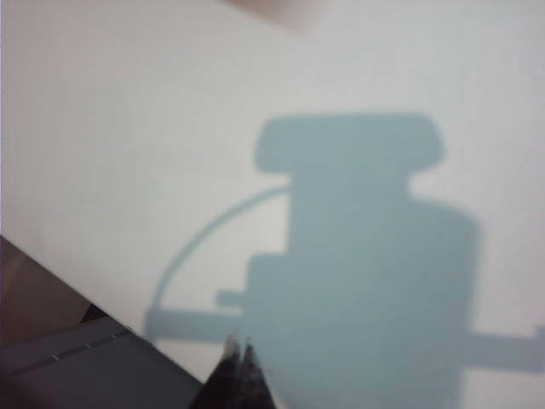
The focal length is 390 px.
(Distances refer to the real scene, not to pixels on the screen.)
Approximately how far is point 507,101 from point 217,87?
0.134 metres

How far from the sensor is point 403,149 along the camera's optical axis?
178 millimetres

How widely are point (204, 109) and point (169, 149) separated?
28 mm

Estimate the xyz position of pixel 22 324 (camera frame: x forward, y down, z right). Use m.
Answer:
(1.131, 0.353, -0.743)

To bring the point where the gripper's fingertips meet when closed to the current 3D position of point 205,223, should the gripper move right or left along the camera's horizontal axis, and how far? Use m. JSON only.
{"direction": "left", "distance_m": 0.028}

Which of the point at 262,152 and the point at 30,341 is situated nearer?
the point at 262,152

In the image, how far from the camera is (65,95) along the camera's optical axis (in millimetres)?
216

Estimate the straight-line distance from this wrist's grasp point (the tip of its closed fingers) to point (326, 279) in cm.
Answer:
9.5

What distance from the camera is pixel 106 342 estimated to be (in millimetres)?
598

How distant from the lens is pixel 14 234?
22.2 centimetres

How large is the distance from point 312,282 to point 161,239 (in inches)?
3.21

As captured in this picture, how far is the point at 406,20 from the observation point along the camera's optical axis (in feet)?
0.585

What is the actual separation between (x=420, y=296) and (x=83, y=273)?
0.174 m

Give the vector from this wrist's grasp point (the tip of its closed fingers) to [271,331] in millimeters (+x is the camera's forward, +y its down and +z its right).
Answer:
(94, 25, 6)

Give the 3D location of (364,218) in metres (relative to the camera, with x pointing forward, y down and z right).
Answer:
(0.181, 0.007, 0.041)

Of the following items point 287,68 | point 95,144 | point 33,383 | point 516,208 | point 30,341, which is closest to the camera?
point 516,208

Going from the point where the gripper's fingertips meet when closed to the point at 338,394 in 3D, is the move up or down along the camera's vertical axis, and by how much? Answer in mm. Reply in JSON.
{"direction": "down", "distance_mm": 52}

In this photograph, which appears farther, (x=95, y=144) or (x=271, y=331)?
(x=95, y=144)

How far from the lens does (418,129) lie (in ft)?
0.580

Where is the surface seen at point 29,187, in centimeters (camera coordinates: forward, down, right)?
(22.0, -0.9, -14.0)

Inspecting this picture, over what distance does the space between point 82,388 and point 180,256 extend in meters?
0.403

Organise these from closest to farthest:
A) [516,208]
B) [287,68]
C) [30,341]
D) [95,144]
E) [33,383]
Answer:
[516,208] → [287,68] → [95,144] → [33,383] → [30,341]

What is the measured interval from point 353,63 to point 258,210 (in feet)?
0.273

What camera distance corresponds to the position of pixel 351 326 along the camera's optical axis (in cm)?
18.2

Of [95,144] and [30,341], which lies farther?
[30,341]

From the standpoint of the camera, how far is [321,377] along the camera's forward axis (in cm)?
18.5

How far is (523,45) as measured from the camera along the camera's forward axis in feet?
0.551
